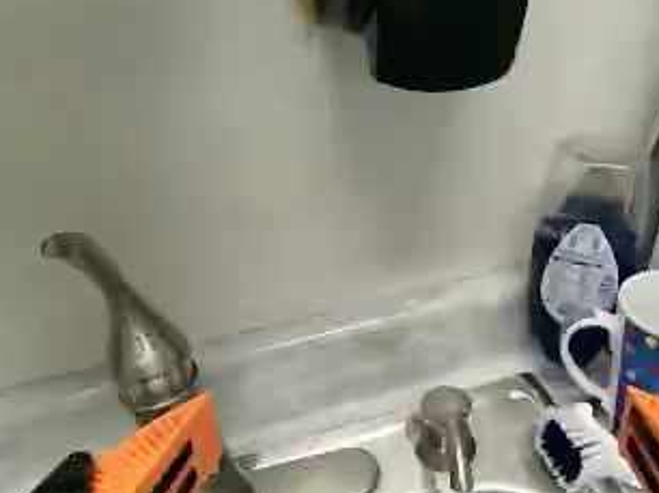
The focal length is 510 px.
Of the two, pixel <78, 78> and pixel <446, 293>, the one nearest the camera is pixel <78, 78>.
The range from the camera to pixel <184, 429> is 16.4 centimetres.
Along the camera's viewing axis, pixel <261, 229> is 41.8 centimetres out.
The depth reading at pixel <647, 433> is 14.2 centimetres.
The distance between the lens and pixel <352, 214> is 42.7 centimetres.
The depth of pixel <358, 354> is 47.4 centimetres.
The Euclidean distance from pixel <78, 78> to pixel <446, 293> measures 32.6 centimetres.
